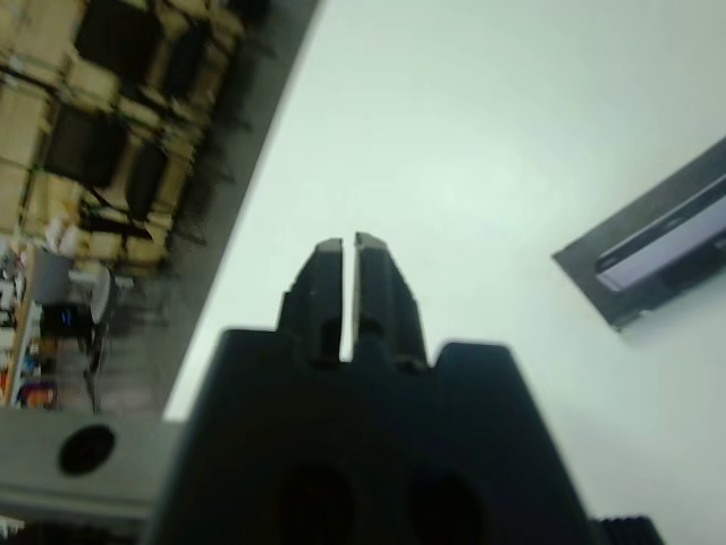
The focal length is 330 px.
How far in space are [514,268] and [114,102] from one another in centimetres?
249.9

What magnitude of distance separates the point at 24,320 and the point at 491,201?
307.8 centimetres

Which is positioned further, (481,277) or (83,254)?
(83,254)

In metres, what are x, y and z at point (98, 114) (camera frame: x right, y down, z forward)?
(-1.372, -0.889, 1.828)

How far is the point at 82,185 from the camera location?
1.931 m

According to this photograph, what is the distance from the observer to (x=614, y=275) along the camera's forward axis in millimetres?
185

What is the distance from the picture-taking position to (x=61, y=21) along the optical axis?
1.678 meters

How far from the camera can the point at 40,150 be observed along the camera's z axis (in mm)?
1889

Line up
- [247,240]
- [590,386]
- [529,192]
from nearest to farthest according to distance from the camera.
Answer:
[590,386] < [529,192] < [247,240]

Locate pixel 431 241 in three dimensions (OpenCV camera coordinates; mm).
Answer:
(74, -29, 288)

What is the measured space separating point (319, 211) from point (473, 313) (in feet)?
0.701

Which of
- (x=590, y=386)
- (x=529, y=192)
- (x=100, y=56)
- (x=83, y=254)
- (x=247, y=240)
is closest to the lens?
(x=590, y=386)

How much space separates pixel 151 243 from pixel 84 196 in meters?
0.460

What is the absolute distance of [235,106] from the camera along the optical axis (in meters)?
2.195

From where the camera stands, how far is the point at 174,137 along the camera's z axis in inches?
85.53

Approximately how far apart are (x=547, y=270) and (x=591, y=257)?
0.116 feet

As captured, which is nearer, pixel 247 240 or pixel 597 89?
pixel 597 89

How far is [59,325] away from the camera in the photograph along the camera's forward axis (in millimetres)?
2816

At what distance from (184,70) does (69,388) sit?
3.144 metres

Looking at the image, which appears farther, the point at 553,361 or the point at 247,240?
the point at 247,240

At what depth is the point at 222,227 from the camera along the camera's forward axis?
206.2 centimetres

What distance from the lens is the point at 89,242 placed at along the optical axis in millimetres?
2064

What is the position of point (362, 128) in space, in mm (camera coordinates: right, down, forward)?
(18, -160, 367)
